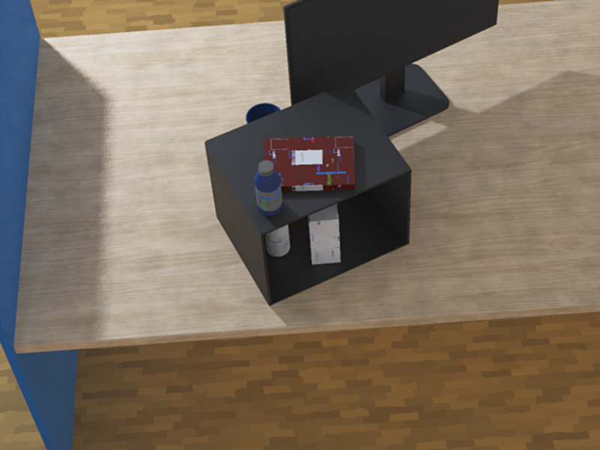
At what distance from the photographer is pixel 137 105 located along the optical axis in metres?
3.275

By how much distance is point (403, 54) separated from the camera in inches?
122.50

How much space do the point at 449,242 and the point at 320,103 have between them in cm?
42.7

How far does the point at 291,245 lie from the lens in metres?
2.995

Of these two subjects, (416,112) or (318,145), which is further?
(416,112)

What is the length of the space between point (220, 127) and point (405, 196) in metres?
0.575

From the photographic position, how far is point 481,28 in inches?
125.74

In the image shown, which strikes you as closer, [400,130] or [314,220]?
[314,220]

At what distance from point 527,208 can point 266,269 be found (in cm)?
64.3

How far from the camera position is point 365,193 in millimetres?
3071

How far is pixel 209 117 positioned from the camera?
3241 millimetres

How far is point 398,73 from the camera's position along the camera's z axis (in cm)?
317.2

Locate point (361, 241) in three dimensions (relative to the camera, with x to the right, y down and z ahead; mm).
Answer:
(138, 36, 2993)

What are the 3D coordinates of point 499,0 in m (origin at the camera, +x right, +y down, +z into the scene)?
(0.650, -0.731, 4.359)

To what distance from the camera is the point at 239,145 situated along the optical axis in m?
2.837

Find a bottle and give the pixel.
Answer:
(268, 189)

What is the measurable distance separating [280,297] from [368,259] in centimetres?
21.6
